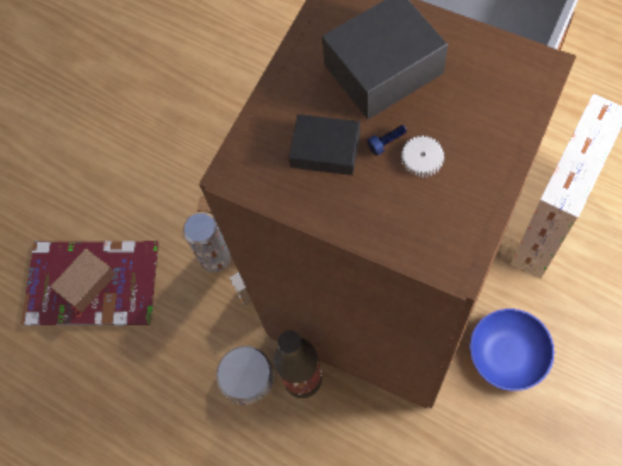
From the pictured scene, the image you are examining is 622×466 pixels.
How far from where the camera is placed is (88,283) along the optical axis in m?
1.316

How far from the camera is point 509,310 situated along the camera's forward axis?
126.3 centimetres

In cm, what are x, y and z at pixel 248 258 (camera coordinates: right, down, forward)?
(-7.0, 2.9, 93.9)

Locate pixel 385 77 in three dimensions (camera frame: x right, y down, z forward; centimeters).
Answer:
(6.9, -14.5, 76.4)

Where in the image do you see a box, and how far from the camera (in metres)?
(570, 185), 1.090 metres

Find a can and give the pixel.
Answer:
(244, 375)

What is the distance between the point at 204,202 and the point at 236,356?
0.262 meters

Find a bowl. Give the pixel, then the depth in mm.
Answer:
(512, 349), 1271 mm

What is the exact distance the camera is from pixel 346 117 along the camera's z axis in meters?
0.810

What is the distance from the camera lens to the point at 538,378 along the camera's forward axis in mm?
1231

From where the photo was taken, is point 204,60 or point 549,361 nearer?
point 549,361

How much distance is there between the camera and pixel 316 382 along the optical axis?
1.216 m

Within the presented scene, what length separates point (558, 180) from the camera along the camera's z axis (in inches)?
43.05

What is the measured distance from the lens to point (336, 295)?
912 millimetres

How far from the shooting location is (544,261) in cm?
124.7

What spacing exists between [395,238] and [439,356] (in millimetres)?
241

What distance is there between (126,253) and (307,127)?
26.36 inches

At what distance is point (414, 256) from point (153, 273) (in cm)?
69.5
